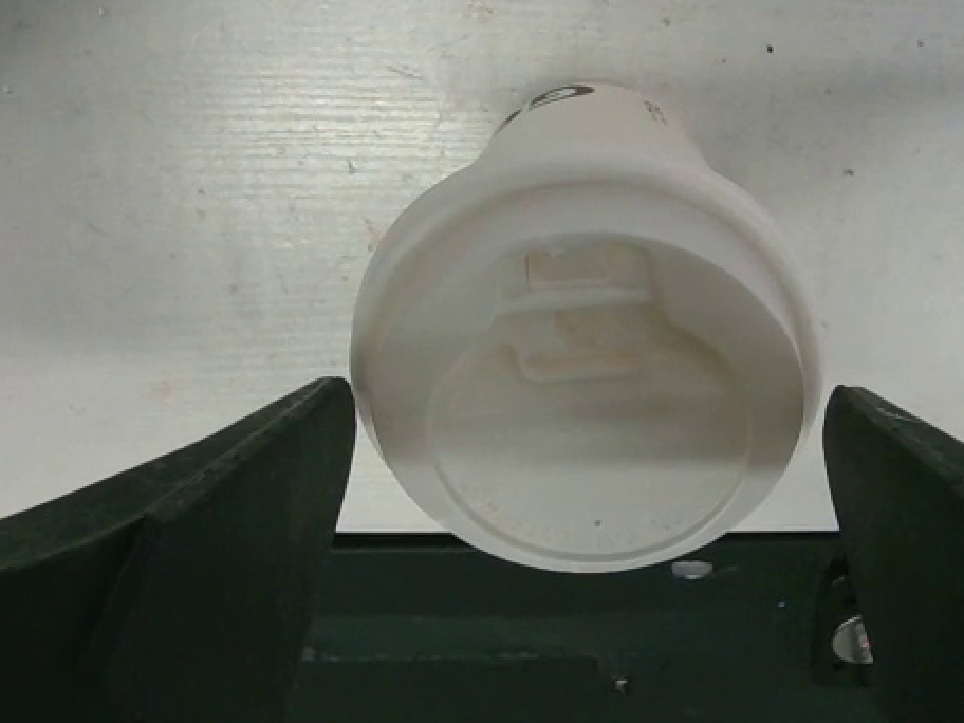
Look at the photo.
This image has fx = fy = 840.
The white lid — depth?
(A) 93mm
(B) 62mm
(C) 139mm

(C) 139mm

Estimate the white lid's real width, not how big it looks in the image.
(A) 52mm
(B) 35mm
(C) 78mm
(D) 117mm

(C) 78mm

